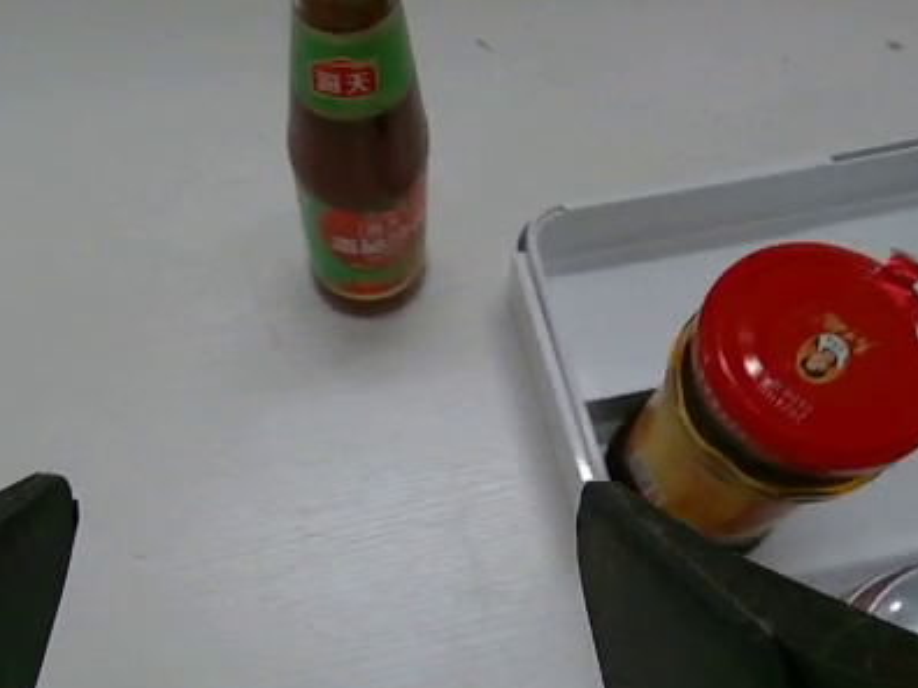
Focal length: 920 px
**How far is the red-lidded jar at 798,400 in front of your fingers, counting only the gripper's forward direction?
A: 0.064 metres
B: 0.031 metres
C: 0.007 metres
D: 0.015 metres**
A

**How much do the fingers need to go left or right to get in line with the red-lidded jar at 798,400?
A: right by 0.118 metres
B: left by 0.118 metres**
A

